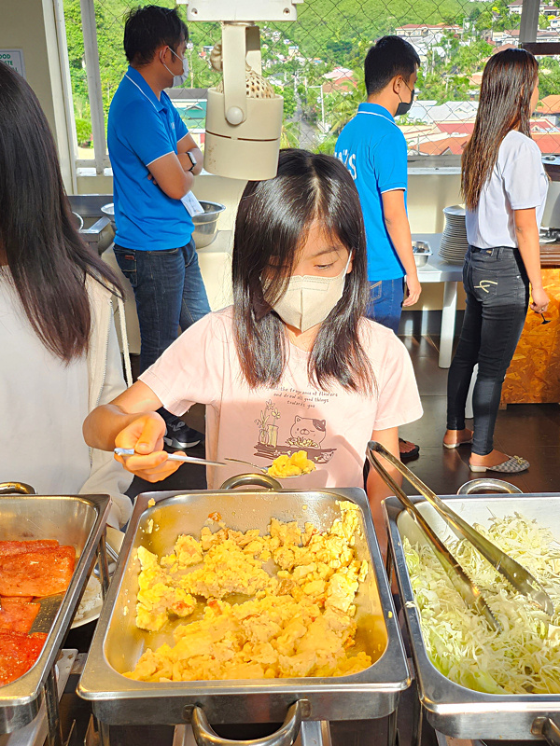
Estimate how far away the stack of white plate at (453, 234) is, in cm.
416.8
